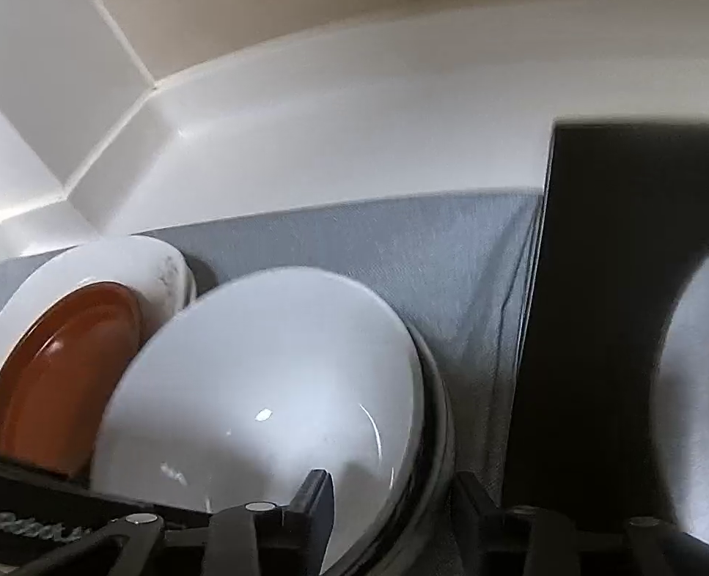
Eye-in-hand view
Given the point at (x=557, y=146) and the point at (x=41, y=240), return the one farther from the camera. I'd go with the point at (x=41, y=240).
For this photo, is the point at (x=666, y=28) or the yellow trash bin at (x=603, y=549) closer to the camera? This image doesn't seem to have a yellow trash bin in it.
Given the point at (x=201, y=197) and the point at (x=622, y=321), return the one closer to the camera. The point at (x=622, y=321) is closer.
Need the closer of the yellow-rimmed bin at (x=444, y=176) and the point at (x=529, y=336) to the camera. I don't see any yellow-rimmed bin in this image.
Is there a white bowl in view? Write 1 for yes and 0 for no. 1
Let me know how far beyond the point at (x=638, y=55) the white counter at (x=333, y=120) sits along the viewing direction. Around 3.5 in, I think.
